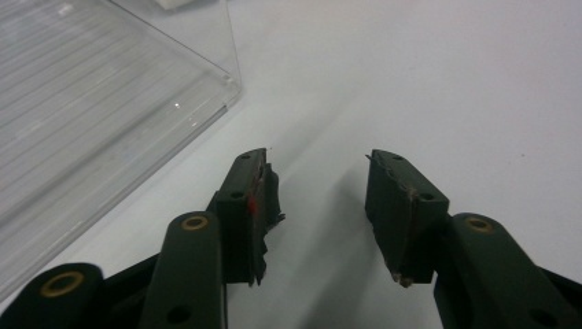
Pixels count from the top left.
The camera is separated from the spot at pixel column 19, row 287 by 9.7cm.
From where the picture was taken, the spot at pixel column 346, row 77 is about 14.4cm away.
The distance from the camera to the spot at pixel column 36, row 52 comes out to 15.6cm.
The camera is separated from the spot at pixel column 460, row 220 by 6.4cm.
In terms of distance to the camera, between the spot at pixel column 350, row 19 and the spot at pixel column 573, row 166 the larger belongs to the spot at pixel column 350, row 19.
